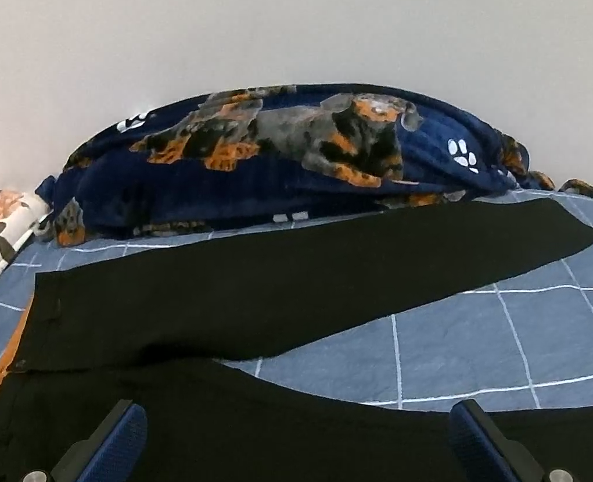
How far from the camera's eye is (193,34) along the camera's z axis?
538 mm

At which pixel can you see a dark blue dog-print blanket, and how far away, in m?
(299, 160), 0.468 m

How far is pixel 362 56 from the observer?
1.785 ft

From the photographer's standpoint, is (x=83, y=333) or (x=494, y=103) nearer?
(x=83, y=333)

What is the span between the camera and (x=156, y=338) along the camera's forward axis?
0.304 meters

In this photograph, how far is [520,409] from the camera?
0.229 metres

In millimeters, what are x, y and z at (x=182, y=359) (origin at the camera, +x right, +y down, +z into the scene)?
(-103, 103, 296)

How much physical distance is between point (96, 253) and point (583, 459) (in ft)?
2.115

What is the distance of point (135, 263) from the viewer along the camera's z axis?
450mm

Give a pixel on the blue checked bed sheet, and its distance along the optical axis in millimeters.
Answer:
[474,346], 294 millimeters

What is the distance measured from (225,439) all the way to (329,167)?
0.352 metres

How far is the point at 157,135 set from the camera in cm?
53.8

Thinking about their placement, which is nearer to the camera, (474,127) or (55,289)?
(55,289)

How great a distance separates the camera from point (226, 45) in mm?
548

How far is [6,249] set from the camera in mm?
542

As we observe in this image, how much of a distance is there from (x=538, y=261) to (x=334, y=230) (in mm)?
270

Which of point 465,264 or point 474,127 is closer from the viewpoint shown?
point 465,264

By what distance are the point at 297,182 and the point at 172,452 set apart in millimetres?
354

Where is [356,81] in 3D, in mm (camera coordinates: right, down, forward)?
(100, -277, 568)
